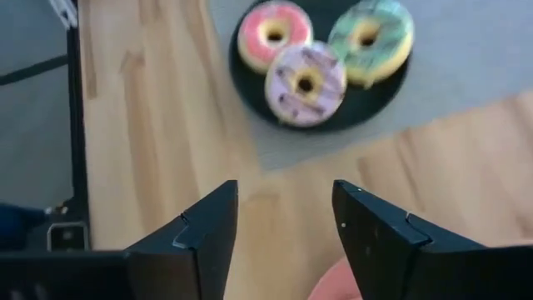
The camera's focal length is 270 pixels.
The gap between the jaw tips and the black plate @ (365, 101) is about 22.1 cm.
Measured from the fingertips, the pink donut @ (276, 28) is 24.3 cm away.
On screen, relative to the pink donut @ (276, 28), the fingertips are lower.
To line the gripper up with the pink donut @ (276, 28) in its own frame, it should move 0.1 cm right and 7.6 cm up.
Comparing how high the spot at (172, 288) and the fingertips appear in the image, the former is lower.
